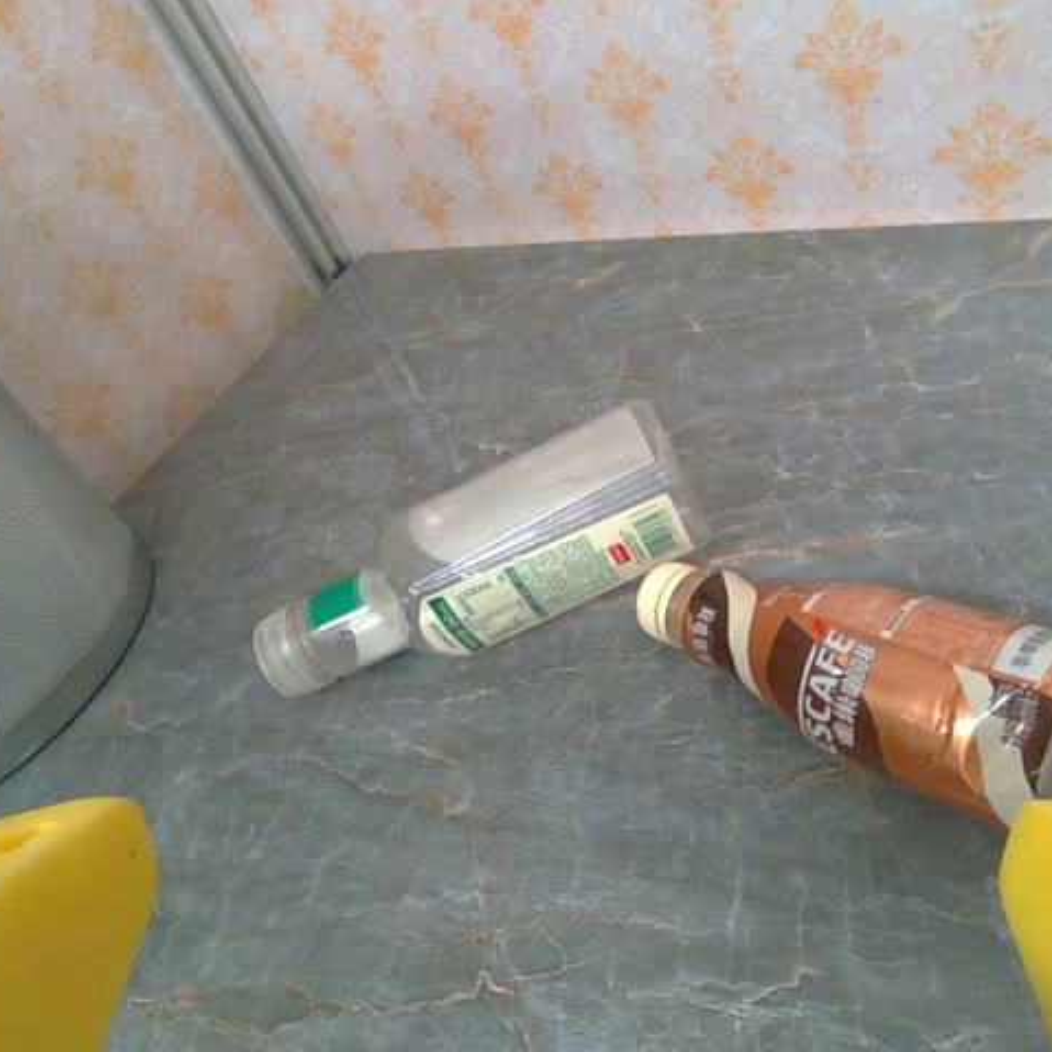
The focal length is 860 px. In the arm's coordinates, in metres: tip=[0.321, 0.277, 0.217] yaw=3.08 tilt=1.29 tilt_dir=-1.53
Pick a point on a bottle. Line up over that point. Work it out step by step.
Bottle: pixel (563, 523)
Where the gripper would land: below the picture
Error right in the picture ~ -0.057 m
Error up in the picture ~ 0.207 m
Picture right, in the arm's axes = (cos(yaw), sin(yaw)) = (cos(3.08), sin(3.08)) = (-0.998, 0.062)
Picture up, in the arm's axes = (-sin(yaw), cos(yaw)) = (-0.062, -0.998)
Move = error right * picture right + error up * picture up = -0.057 * (-0.998, 0.062) + 0.207 * (-0.062, -0.998) = (0.044, -0.210) m
New position = tip + move = (0.321, 0.277) + (0.044, -0.210) = (0.365, 0.067) m
Distance to move = sqrt(0.044**2 + (-0.210)**2) = 0.215 m
Lined up before the move (within 0.02 m)? 0.215 >= 0.02, so no
